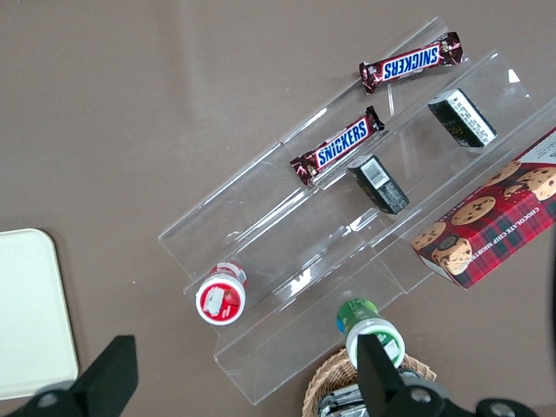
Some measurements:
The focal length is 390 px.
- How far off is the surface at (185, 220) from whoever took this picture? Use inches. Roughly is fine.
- 23 inches
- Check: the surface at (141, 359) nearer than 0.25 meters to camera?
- nope
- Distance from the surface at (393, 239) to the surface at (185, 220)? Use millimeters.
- 300 millimeters
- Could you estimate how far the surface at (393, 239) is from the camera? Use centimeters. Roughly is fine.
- 48 centimeters
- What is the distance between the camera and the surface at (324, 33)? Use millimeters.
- 567 millimeters
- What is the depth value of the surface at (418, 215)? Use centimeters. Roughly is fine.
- 55 centimeters
